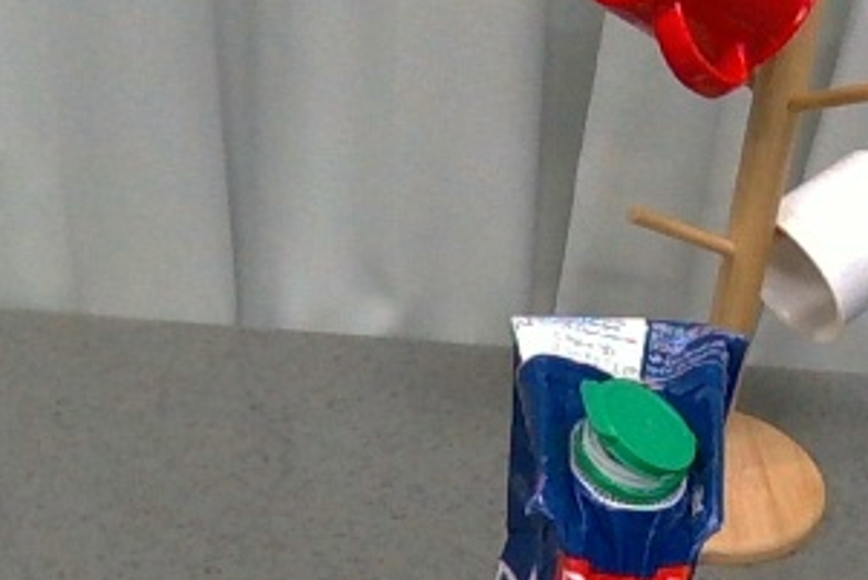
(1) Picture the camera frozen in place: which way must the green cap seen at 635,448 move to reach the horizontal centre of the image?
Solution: Left
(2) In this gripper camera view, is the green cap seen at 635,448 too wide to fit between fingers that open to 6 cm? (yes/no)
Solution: No
